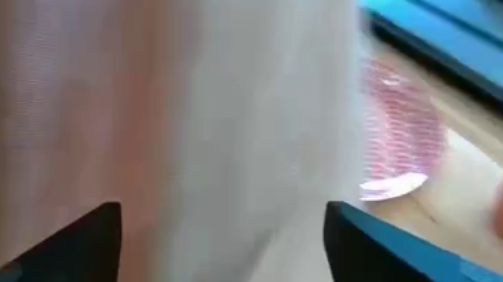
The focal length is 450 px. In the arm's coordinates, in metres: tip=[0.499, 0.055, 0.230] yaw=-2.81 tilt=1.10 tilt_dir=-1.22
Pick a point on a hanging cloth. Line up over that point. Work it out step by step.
Hanging cloth: pixel (174, 105)
Spot straight below the gripper: below the image
Gap right in the image: about -0.015 m
Gap up in the image: about 0.040 m
Image right, in the arm's axes = (cos(yaw), sin(yaw)) = (cos(-2.81), sin(-2.81)) = (-0.946, -0.326)
Image up, in the arm's axes = (-sin(yaw), cos(yaw)) = (0.326, -0.946)
Move = gap right * image right + gap up * image up = -0.015 * (-0.946, -0.326) + 0.040 * (0.326, -0.946) = (0.027, -0.033) m
New position = tip + move = (0.499, 0.055) + (0.027, -0.033) = (0.526, 0.022) m
Length of the move = sqrt(0.027^2 + (-0.033)^2) = 0.043 m
Lined up before moving (within 0.02 m)? 0.043 >= 0.02, so no
